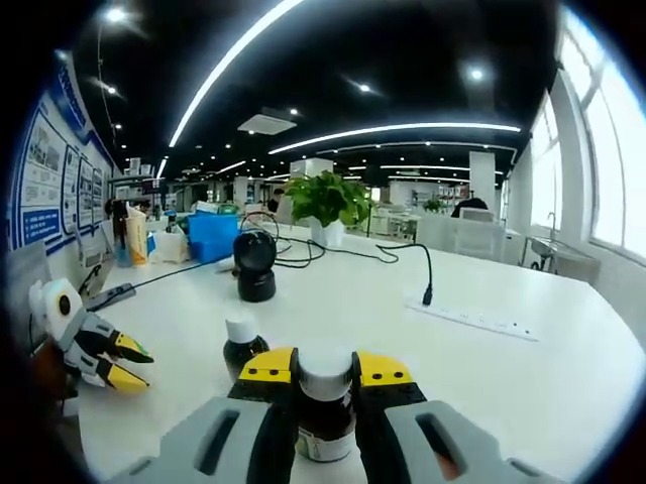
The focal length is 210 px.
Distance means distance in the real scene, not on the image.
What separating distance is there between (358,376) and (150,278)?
629 mm

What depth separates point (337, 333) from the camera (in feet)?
1.035

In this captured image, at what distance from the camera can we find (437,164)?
15.684ft

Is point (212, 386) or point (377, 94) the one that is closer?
point (212, 386)

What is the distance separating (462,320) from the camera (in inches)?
13.07

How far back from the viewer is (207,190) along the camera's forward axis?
208.63 inches

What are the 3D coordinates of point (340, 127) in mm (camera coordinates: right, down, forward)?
(164, -2575, 4027)

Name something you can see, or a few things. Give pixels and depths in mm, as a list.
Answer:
- medicine bottle (325,407): 89 mm

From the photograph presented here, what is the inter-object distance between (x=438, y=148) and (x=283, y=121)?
3.694 metres

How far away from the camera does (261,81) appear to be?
2.388 metres

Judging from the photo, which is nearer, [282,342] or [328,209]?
[282,342]

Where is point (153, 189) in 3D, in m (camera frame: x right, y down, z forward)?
(-4.251, -1.413, 3.594)

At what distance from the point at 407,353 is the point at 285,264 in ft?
1.501

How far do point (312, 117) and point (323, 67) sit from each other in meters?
1.542

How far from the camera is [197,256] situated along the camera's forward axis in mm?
611

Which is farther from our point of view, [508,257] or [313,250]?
[508,257]

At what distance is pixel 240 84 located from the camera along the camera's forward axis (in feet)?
7.813

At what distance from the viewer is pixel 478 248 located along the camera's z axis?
2.827ft
